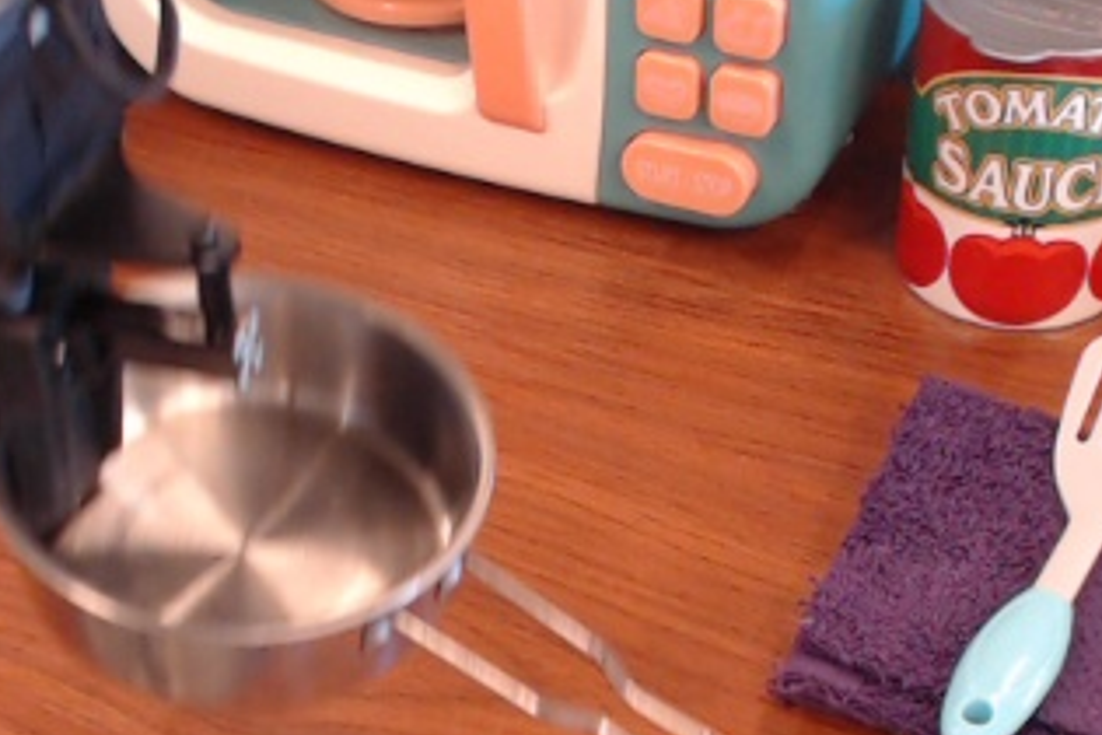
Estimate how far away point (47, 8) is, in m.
0.371
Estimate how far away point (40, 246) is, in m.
0.377
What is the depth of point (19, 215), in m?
0.375
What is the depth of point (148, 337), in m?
0.393
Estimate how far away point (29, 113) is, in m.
0.372
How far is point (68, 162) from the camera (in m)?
0.387
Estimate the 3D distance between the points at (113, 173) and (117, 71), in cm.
2.1
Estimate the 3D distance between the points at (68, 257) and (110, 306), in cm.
1.7
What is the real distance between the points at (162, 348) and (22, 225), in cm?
3.3
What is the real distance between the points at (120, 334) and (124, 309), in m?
0.005
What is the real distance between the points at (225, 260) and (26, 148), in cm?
4.0
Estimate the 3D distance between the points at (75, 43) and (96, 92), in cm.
1.2
